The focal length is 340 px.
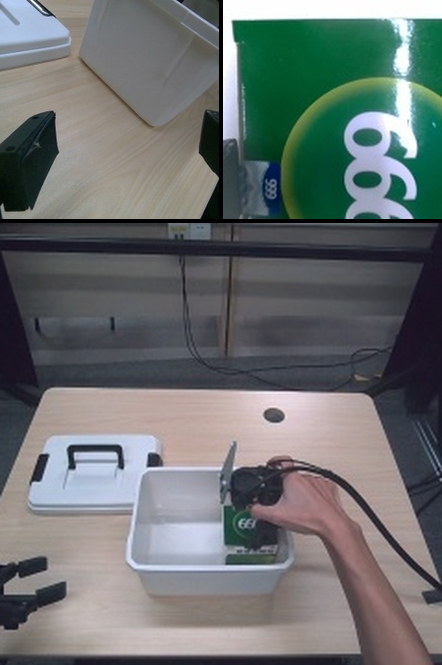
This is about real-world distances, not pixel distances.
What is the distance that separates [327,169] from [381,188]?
0.013m

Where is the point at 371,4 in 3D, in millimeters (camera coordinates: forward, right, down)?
(181, 21, -55)

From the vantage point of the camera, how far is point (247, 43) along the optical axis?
81 mm

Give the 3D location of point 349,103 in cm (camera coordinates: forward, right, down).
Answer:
(8.0, 0.4, -0.1)

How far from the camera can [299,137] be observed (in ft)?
0.266

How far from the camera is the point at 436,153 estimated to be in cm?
7.9

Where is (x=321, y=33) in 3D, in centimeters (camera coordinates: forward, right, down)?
(7.9, -0.2, -1.7)

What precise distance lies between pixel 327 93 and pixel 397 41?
2.0cm

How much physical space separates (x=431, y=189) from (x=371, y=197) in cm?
1.4

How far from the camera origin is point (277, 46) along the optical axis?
81 millimetres

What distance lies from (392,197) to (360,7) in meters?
0.127

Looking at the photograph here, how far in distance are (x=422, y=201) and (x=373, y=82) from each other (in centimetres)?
3.0

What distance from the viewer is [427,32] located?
7.8 centimetres

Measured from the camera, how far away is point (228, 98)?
19.0 cm

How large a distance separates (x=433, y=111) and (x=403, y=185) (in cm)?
1.9

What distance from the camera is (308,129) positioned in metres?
0.081

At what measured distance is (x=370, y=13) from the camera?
0.182m

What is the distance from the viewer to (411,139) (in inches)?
3.11
